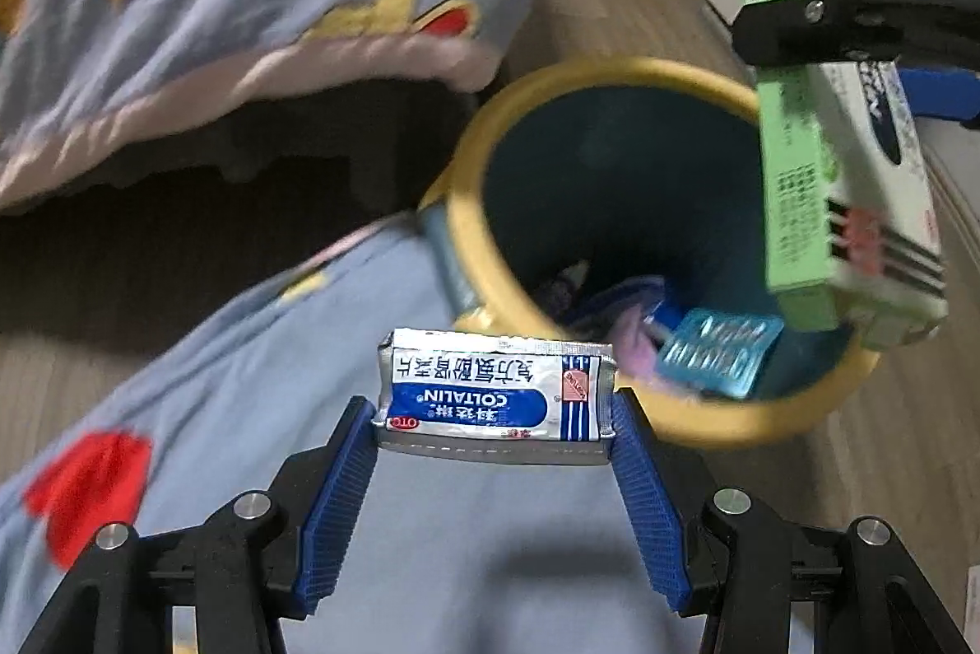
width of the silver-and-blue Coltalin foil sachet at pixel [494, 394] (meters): 0.031
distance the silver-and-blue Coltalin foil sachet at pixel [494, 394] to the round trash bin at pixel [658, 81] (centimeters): 28.7
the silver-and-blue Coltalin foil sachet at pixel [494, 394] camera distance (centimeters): 11.5
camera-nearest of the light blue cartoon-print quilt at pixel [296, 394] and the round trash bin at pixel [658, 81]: light blue cartoon-print quilt
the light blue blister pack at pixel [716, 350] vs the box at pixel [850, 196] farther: light blue blister pack
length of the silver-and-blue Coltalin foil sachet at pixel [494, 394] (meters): 0.054
